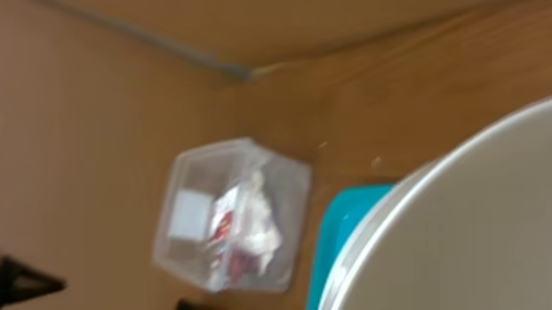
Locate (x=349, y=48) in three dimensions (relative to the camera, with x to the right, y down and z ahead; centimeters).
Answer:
(9.5, -13.6, 64.0)

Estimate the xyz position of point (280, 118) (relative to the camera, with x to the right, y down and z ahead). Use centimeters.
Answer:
(0.9, -5.5, 76.5)

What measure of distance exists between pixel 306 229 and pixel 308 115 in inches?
6.59

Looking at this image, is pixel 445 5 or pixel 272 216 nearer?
pixel 445 5

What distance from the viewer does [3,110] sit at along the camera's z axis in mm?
933

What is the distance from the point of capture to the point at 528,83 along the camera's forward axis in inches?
14.70

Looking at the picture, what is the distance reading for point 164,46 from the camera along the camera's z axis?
3.361 feet

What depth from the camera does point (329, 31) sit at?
0.615 meters

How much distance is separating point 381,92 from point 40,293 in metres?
0.469

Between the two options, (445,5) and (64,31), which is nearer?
(445,5)

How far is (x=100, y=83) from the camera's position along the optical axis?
1.001 metres

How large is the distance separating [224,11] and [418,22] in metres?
0.266

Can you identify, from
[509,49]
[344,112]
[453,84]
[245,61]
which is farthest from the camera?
[245,61]

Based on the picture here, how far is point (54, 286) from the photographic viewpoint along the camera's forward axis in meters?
0.615

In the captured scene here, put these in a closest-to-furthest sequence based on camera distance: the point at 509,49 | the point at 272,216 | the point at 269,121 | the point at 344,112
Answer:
the point at 509,49 → the point at 344,112 → the point at 272,216 → the point at 269,121

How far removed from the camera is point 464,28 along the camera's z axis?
0.457 meters

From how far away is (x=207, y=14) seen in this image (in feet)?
2.308

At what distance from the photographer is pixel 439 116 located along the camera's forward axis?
454 mm

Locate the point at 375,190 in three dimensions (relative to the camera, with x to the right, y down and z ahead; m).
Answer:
(0.099, 0.035, 0.486)

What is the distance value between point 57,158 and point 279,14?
58.2 cm

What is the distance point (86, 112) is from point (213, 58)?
0.879ft

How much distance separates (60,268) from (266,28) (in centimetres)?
64.0

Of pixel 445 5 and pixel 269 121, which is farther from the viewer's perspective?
pixel 269 121
